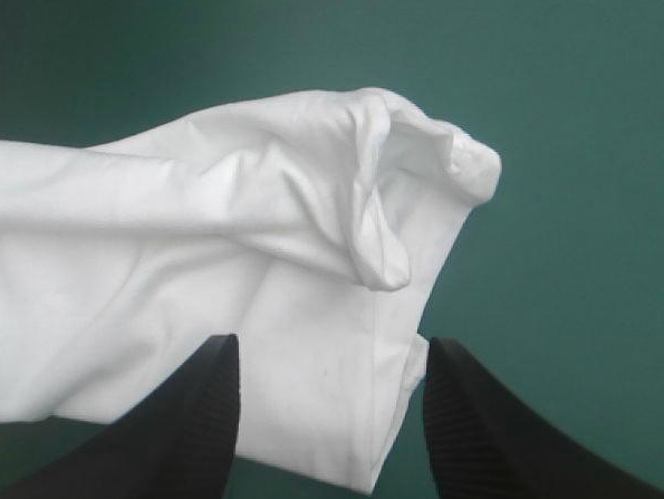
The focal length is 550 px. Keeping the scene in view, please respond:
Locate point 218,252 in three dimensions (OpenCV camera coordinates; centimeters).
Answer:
(-5.1, 0.1, 24.8)

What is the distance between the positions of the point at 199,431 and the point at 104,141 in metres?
0.215

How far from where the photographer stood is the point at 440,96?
10.33 inches

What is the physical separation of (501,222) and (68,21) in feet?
0.762

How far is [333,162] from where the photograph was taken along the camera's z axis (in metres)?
0.203

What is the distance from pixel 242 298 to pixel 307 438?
7.0cm

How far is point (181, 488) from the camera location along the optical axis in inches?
3.21

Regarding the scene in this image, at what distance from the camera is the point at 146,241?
24.4 centimetres

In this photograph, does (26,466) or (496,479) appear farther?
(26,466)

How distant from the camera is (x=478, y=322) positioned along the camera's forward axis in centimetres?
26.0

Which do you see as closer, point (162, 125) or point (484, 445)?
point (484, 445)

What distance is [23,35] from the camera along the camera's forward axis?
270 millimetres

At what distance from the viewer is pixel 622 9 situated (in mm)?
259

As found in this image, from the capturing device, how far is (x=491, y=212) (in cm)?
26.1

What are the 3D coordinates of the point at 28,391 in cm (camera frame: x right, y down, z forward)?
(-13.7, 6.4, 25.2)

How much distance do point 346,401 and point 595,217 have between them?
0.143 m

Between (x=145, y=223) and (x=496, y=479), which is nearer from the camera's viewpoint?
(x=496, y=479)

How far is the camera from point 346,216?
203 mm

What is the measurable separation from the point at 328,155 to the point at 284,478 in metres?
0.153

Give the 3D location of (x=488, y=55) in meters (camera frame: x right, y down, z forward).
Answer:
(0.074, -0.092, 0.262)

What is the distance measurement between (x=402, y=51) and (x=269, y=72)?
2.55 inches
